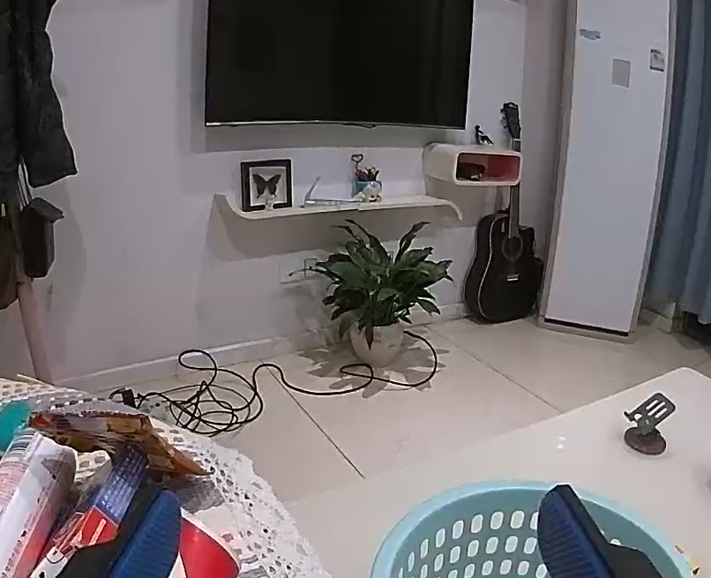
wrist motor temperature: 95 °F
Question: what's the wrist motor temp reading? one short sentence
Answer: The wrist motor temperature reads 95 °F.

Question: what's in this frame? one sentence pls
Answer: A living room with a wall-mounted TV, a shelf, a leafy potted plant and a dark guitar, with a light blue basket and some packages in the foreground.

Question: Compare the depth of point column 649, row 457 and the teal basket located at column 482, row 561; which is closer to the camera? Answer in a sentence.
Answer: The teal basket located at column 482, row 561 is nearer the lens.

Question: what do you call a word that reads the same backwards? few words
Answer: A palindrome

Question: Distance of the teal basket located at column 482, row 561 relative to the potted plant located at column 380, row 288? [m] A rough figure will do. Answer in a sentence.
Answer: They're about 1.4 meters apart.

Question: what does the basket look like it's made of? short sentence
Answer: It looks like it's made of plastic.

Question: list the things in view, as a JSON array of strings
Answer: ["TV", "wall shelf", "framed butterfly", "potted plant", "guitar", "black cable", "basket", "packages", "lace cloth", "white table", "curtain", "dark jacket", "gripper fingers"]

